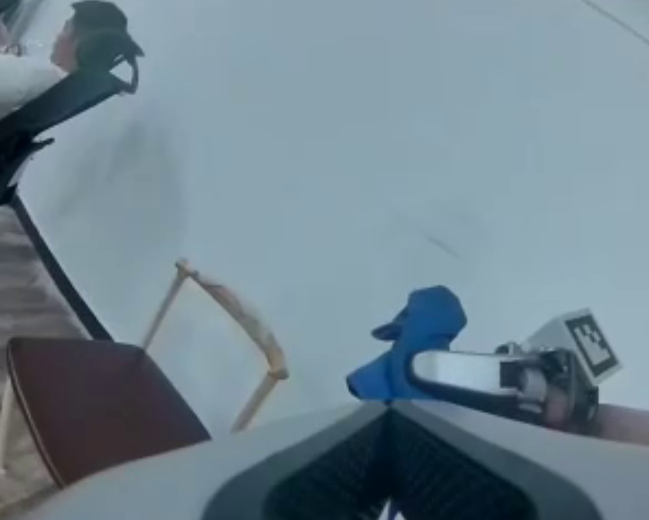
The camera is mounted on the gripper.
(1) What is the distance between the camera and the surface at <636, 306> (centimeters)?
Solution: 74 centimeters
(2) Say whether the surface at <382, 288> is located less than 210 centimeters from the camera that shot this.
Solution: yes
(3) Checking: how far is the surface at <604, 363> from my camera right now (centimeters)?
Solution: 21 centimeters
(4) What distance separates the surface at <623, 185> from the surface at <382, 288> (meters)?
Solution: 0.84 meters
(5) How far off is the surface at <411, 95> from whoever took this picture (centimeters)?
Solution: 97 centimeters
